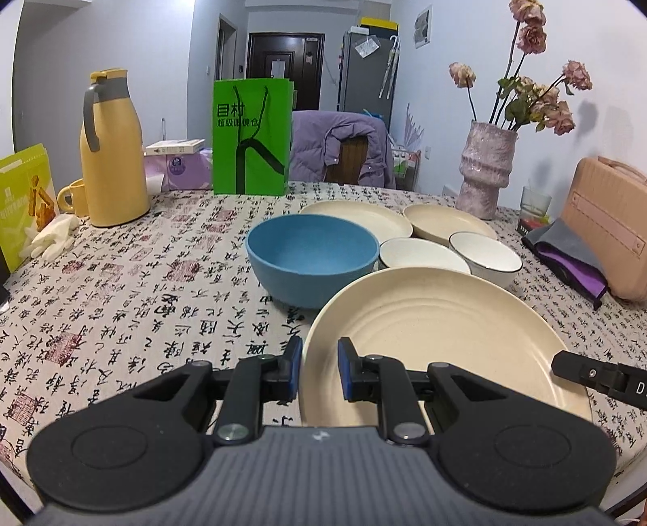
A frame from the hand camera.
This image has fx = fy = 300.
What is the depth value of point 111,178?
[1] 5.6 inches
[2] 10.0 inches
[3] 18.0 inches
[3] 18.0 inches
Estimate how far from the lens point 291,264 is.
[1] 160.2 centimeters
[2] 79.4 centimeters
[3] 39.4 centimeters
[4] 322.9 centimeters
[3] 39.4 centimeters
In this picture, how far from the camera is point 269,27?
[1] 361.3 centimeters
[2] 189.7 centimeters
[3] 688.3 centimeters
[1] 361.3 centimeters
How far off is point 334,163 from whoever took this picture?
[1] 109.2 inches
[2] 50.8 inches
[2] 50.8 inches
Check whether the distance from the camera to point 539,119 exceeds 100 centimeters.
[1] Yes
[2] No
[2] No
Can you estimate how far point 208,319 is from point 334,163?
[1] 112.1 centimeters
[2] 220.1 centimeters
[1] 112.1 centimeters
